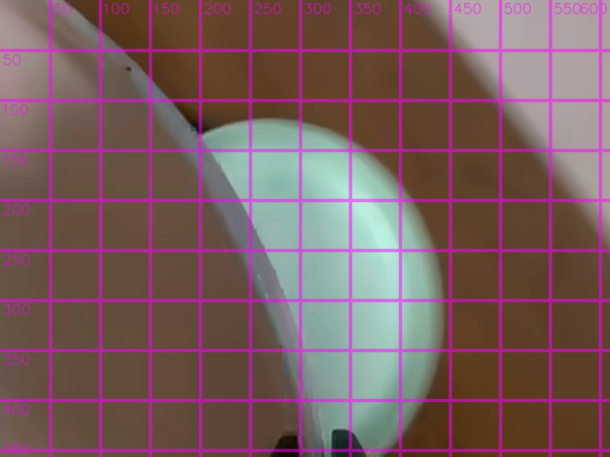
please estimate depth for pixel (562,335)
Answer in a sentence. Pixel (562,335) appears at a camera distance of 577 millimeters.
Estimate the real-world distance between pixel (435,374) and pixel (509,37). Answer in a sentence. Pixel (435,374) and pixel (509,37) sit about 291 millimeters from each other.
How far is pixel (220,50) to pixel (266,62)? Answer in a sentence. From pixel (220,50) to pixel (266,62) it is 36 millimeters.
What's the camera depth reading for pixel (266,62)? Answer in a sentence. In camera coordinates, pixel (266,62) has a depth of 414 millimeters.
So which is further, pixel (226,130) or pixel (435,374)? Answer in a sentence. Of pixel (226,130) and pixel (435,374), the camera is farther from pixel (435,374).
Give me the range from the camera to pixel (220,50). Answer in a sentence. The camera depth at pixel (220,50) is 390 millimeters.
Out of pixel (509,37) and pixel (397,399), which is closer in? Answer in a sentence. When pixel (509,37) and pixel (397,399) are compared by distance to the camera, the closer is pixel (397,399).
